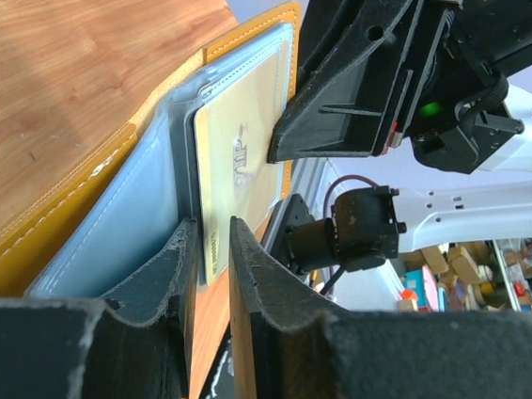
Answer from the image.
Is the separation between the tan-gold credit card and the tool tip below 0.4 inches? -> nope
